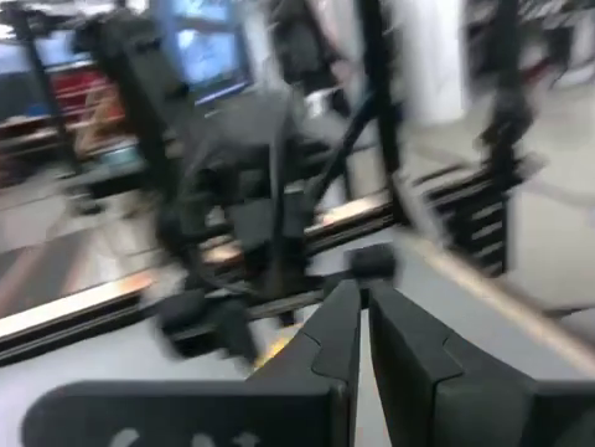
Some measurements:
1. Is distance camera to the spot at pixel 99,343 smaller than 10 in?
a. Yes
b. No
b
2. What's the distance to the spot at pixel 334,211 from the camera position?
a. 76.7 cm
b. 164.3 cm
a
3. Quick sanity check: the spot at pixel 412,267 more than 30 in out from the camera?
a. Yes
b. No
b
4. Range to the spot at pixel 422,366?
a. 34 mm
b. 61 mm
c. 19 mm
b
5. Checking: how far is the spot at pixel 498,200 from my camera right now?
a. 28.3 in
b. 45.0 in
a
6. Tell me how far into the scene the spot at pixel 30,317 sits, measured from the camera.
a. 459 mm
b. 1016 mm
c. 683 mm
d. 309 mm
c
